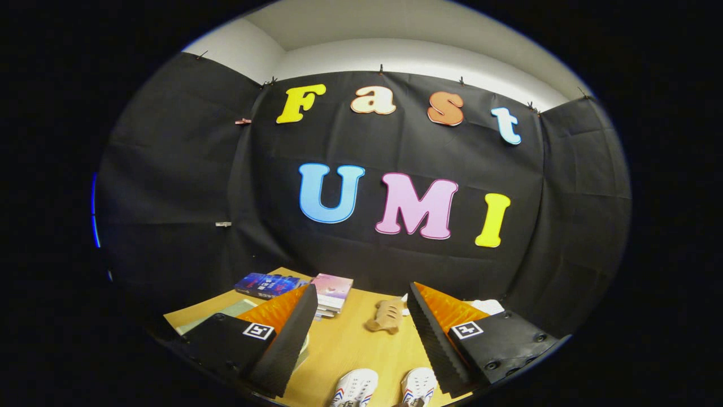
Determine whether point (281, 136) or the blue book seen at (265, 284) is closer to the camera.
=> The blue book seen at (265, 284)
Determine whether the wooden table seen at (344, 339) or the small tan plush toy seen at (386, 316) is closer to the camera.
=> The wooden table
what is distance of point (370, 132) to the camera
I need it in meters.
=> 0.885 m
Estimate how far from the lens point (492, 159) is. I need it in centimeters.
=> 78.1 cm
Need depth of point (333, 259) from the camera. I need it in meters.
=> 0.930 m
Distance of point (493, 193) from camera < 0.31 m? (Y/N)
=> N
